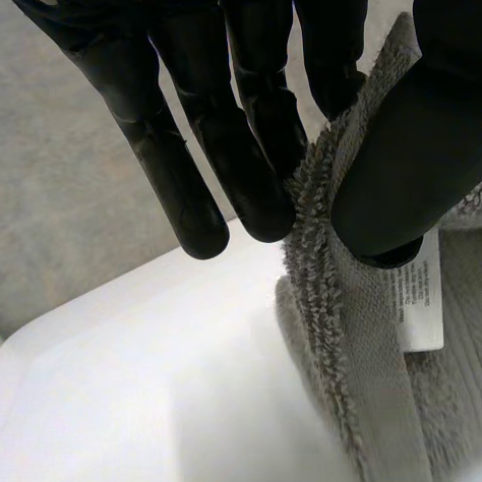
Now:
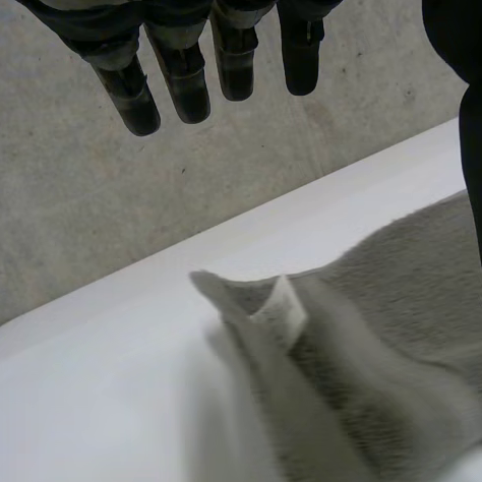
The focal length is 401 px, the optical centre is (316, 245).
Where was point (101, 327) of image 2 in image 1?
[128, 322]
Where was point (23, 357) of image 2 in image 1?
[56, 352]
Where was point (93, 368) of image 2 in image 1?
[129, 358]
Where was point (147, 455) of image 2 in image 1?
[199, 427]
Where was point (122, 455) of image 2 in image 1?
[174, 429]
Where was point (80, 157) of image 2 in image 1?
[96, 161]
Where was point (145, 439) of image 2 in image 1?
[194, 415]
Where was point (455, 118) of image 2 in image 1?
hidden
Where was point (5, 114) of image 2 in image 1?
[24, 122]
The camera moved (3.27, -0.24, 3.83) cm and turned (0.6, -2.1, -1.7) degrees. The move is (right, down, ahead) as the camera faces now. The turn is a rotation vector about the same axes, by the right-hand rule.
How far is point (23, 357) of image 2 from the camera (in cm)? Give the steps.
Match in image 1: (56, 352)
Lens distortion: small
Without the rotation = (56, 352) rotated by (-0.6, 2.1, 1.7) degrees = (73, 347)
Parallax in x = 73 - 23 = 50 px
Pixels from centre = 73 - 316 = -243 px
Depth = (focal length * move right - pixels from centre * move ahead) / parallax = (401 * 3.27 - (-243) * 3.83) / 50 = (1311.27 - (-930.69)) / 50 = 2241.96 / 50 = 44.8 cm
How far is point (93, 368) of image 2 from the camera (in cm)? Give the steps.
Match in image 1: (129, 358)
Lens distortion: small
Without the rotation = (129, 358) rotated by (-0.6, 2.1, 1.7) degrees = (143, 355)
Parallax in x = 143 - 93 = 50 px
Pixels from centre = 143 - 316 = -173 px
Depth = (focal length * move right - pixels from centre * move ahead) / parallax = (401 * 3.27 - (-173) * 3.83) / 50 = (1311.27 - (-662.59)) / 50 = 1973.86 / 50 = 39.5 cm
